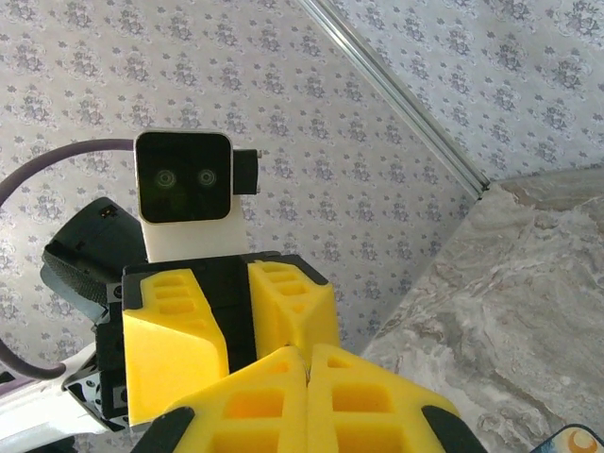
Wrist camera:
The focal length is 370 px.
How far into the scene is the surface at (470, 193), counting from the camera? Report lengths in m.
Its depth is about 0.881 m.
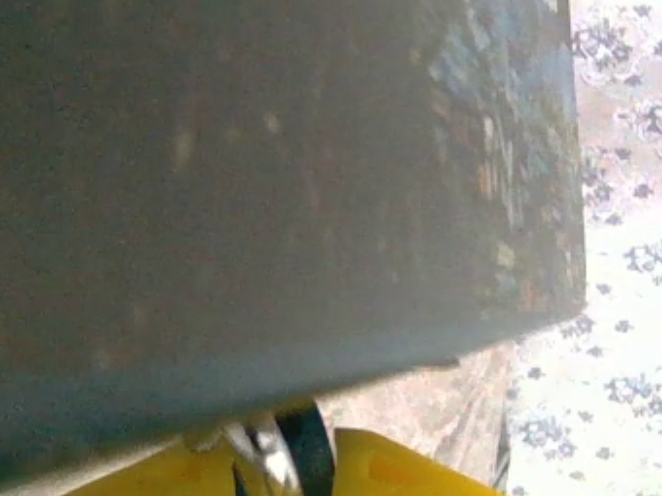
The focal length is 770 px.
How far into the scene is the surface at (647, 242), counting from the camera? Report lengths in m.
Its depth is about 0.654 m.
